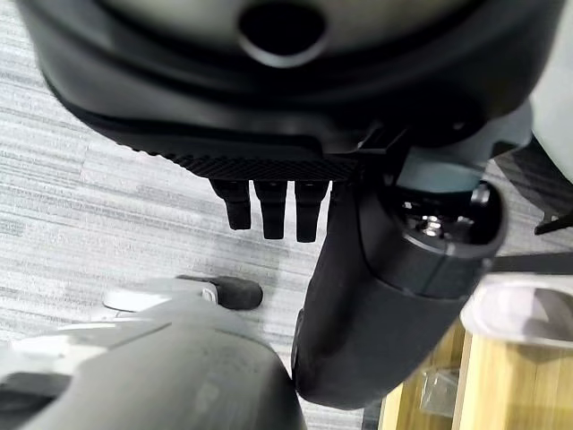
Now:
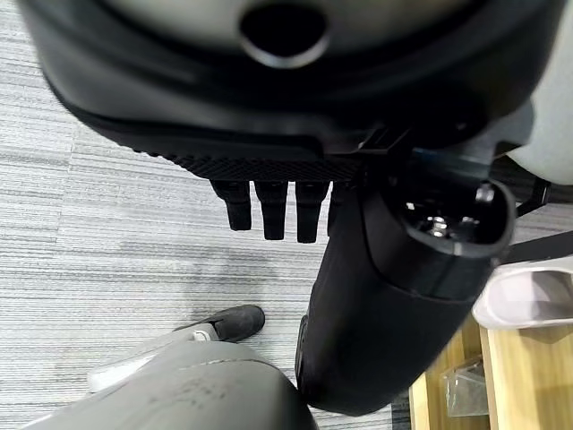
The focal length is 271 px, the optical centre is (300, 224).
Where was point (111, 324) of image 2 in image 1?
[120, 259]
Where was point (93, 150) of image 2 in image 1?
hidden
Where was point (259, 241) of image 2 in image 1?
hidden
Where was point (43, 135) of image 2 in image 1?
hidden
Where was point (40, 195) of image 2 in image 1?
[71, 128]
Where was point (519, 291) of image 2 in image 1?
[516, 304]
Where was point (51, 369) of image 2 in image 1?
[61, 289]
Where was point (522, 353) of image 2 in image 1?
[503, 366]
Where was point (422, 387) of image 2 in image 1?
hidden
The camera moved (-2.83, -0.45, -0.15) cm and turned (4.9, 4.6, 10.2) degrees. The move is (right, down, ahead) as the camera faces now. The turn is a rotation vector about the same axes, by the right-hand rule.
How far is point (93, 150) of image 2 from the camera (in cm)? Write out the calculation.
Match in image 1: hidden, so can't triangulate
Depth: about 53.7 cm
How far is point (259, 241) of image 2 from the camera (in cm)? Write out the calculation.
Match in image 1: hidden, so can't triangulate
Depth: about 57.6 cm
